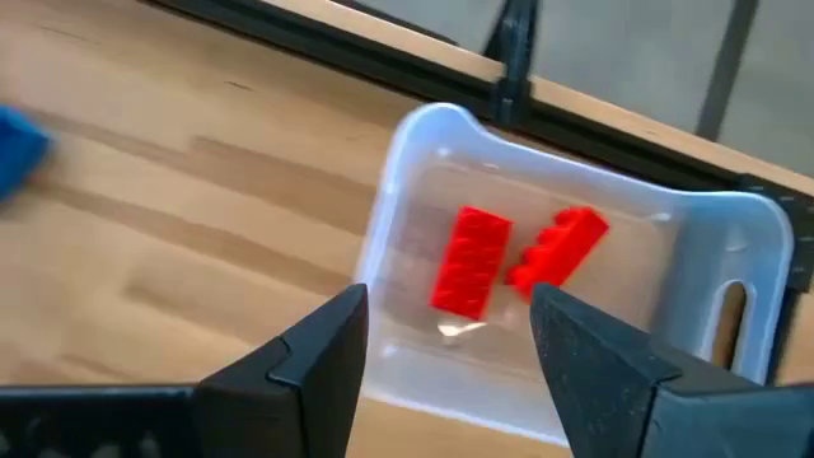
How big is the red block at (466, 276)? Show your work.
Real size ≈ 6.3 cm
Opposite edges: (454, 312), (488, 212)
Size in pixels = √((488 - 454)² + (312 - 212)²) = 106 px
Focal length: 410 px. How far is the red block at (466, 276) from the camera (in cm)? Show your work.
Distance from the camera = focal length × real size / size in pixels = 410 × 6.3 / 106 = 24.4 cm
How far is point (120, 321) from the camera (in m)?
0.259
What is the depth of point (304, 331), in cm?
7.6
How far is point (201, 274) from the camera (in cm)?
26.4
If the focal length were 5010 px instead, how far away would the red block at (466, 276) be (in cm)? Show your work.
Distance from the camera = focal length × real size / size in pixels = 5010 × 6.3 / 106 = 297.8 cm
